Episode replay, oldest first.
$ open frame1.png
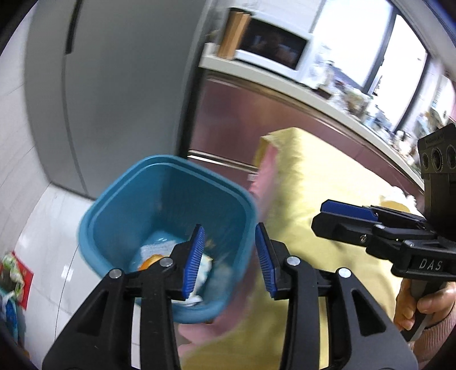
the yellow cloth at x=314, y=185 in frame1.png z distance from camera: 22.3 centimeters
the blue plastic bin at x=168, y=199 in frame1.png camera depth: 28.8 centimeters
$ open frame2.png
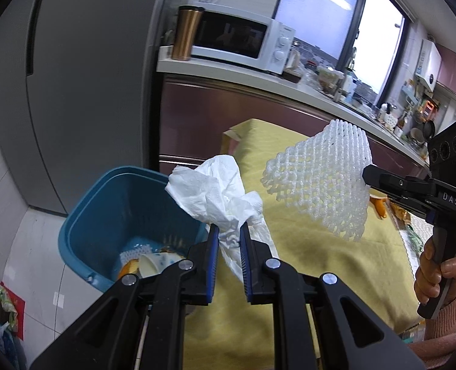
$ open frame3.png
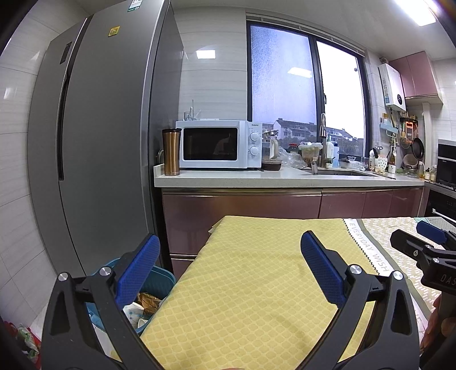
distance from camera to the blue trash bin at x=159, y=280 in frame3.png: 32.4 centimeters
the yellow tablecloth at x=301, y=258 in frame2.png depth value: 18.1 centimeters
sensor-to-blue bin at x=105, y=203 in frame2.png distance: 26.4 centimeters
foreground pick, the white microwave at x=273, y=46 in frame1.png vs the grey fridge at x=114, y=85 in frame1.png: The grey fridge
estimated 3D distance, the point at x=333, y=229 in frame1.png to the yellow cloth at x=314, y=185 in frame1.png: 13.0 centimeters
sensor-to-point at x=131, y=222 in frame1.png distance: 25.3 centimeters
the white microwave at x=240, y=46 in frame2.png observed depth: 60.9 centimeters
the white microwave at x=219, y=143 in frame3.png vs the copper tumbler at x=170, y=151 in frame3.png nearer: The copper tumbler
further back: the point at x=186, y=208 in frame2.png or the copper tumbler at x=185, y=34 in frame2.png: The copper tumbler at x=185, y=34 in frame2.png
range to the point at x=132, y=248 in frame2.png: 36.9 centimeters
